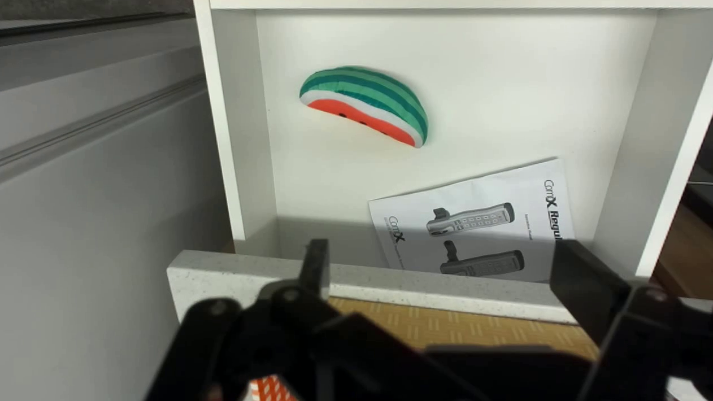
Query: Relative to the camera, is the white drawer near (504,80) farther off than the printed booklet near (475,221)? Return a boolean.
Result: false
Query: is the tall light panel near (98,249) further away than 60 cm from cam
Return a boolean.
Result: false
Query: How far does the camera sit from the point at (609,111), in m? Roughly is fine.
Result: 0.39 m
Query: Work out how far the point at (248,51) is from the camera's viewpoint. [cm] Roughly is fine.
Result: 41 cm
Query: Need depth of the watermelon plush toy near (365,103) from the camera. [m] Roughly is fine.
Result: 0.40 m
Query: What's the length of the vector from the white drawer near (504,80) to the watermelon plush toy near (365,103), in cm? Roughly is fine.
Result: 13 cm
